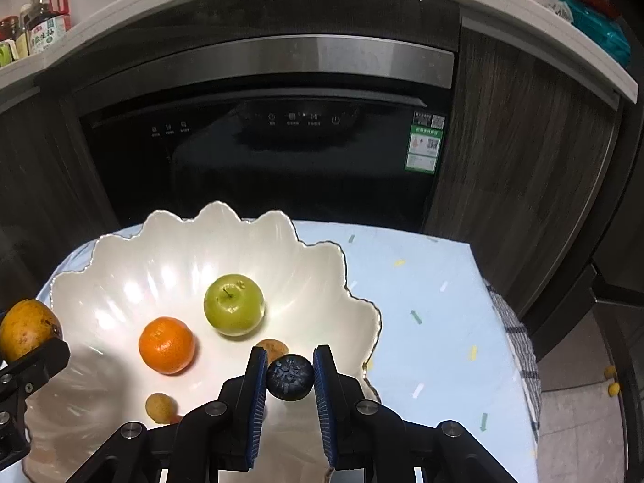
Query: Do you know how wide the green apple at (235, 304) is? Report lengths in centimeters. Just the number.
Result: 4.8
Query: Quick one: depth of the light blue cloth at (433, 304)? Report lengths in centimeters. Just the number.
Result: 24.3
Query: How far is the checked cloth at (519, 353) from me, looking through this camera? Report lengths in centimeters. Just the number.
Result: 19.8
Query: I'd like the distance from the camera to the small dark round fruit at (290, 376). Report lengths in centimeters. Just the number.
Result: 10.7
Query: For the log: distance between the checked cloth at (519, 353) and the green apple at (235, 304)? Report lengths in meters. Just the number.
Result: 0.265
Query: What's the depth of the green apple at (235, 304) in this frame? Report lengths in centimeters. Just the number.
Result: 20.3
